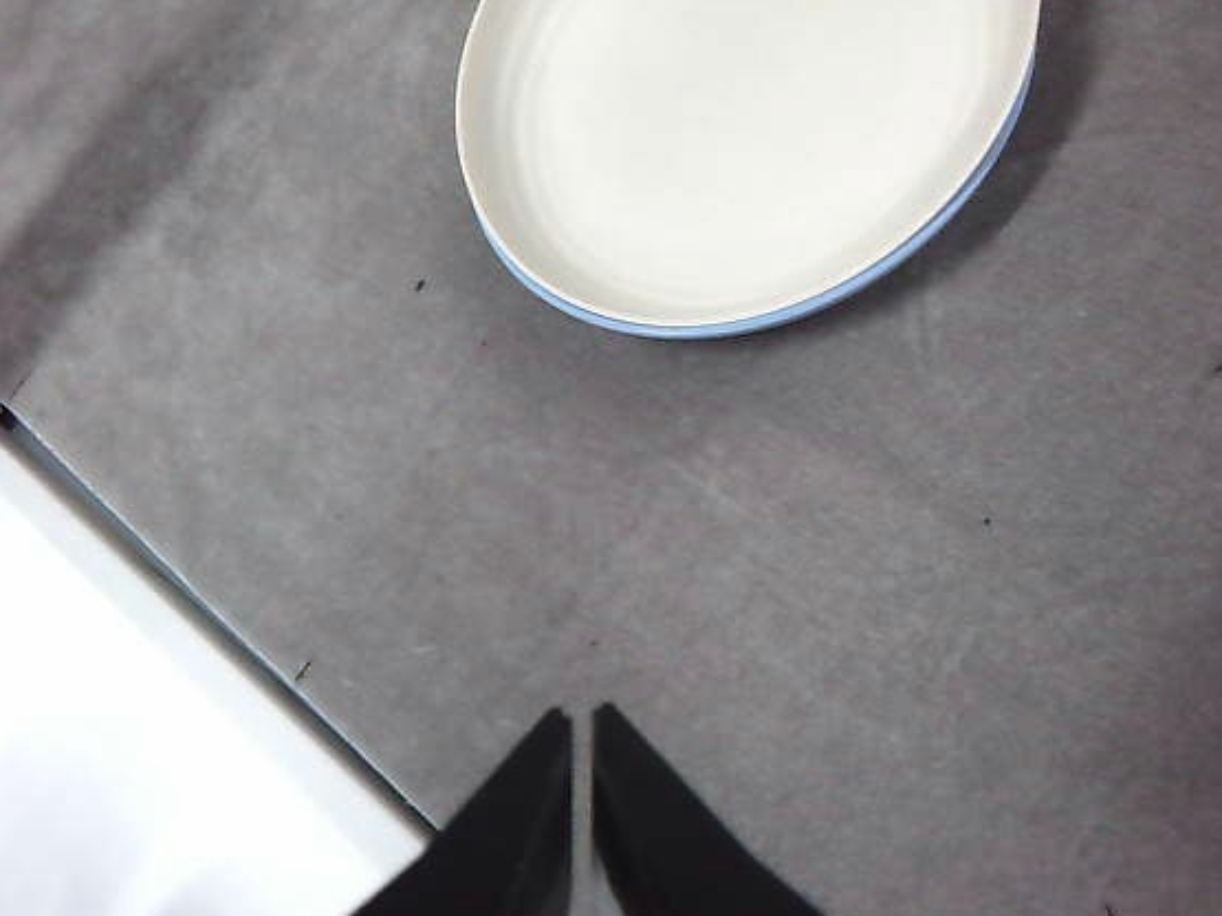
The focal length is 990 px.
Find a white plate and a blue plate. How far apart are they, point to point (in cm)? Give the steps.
White plate: pixel (734, 131), depth: about 36.2 cm
Blue plate: pixel (626, 320), depth: about 33.2 cm
Difference in the image plane: about 8.5 cm
Depth difference = 36.2 - 33.2 = 3.0 cm
Straight-line distance = sqrt(difference in the image plane^2 + depth difference^2) = sqrt(8.5^2 + 3.0^2) = 9.0 cm
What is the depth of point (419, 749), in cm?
34.0
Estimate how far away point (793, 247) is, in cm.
33.8
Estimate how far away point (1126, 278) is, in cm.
30.3
